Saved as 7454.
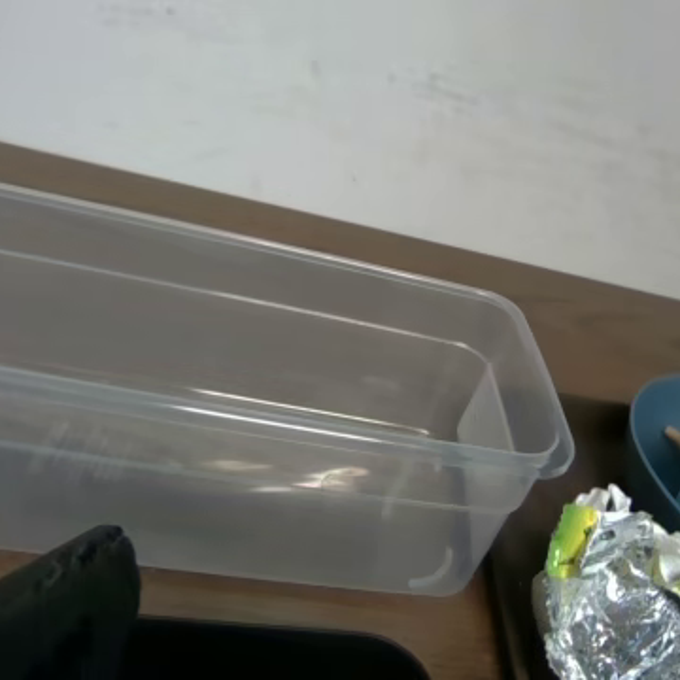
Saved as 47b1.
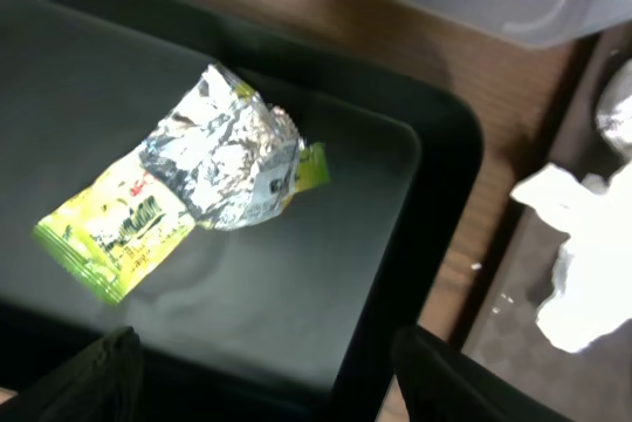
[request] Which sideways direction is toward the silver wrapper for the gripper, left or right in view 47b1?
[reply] left
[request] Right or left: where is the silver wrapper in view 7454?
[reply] right
